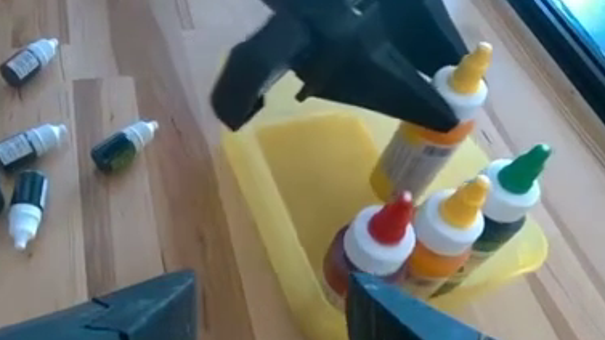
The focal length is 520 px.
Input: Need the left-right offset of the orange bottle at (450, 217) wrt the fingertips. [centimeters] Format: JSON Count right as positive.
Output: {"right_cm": 8.4}
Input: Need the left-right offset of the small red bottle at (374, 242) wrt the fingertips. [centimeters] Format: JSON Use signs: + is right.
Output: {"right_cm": 5.2}
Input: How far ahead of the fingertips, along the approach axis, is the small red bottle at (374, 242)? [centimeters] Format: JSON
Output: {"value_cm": 10.8}
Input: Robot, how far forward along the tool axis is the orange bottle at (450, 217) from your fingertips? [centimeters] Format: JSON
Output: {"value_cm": 11.2}
